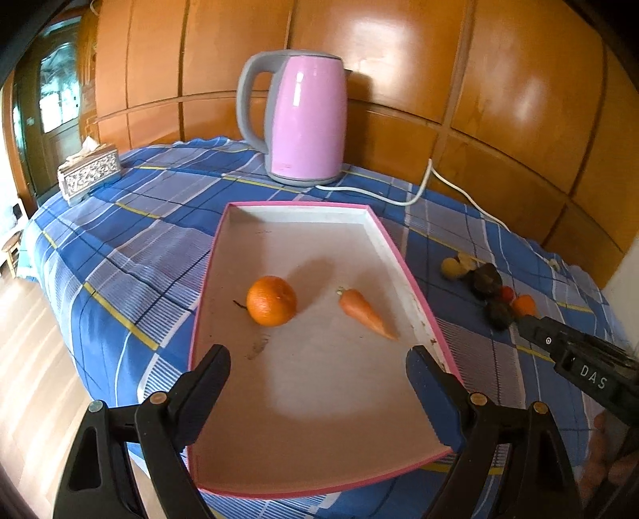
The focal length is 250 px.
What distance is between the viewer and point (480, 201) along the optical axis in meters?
0.467

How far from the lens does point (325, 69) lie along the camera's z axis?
0.276 m

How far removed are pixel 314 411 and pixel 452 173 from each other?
0.547 m

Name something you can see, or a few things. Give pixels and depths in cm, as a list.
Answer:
- carrot (366, 313): 20.3 cm
- mandarin (271, 300): 17.8 cm
- pink-rimmed tray (403, 264): 24.0 cm

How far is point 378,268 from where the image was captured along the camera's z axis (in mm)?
270

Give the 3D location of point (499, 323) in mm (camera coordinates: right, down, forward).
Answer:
(213, 53, 225)

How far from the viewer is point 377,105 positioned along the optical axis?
42.9 centimetres

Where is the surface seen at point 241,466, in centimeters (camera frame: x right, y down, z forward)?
(-4.9, 12.1, 11.8)

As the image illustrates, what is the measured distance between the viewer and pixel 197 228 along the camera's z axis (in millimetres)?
294

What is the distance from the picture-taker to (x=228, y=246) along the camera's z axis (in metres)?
0.263

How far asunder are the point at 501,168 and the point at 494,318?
0.401 m

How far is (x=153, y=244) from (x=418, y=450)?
35.6 centimetres

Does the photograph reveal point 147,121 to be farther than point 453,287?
Yes

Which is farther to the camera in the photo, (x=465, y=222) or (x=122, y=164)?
(x=122, y=164)

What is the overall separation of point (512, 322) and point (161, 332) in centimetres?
37.6

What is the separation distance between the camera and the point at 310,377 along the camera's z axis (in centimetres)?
17.2

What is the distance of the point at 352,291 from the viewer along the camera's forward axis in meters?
0.214

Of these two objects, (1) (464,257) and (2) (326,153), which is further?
(2) (326,153)
